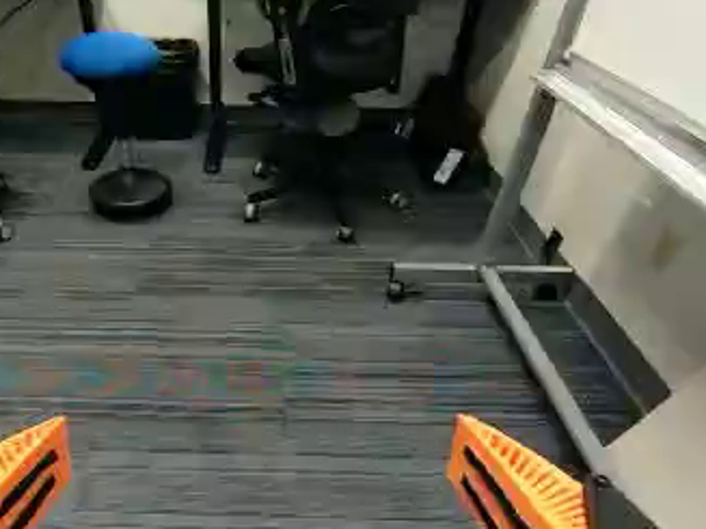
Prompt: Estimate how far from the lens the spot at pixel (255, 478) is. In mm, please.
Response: ~1078 millimetres

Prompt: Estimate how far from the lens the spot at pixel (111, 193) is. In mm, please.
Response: ~1859 millimetres

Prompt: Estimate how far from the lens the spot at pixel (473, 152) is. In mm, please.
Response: ~2306 millimetres

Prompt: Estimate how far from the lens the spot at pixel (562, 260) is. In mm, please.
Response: ~1847 millimetres

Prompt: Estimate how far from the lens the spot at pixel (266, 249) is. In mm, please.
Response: ~1821 millimetres

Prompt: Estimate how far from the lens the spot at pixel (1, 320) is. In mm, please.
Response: ~1329 millimetres

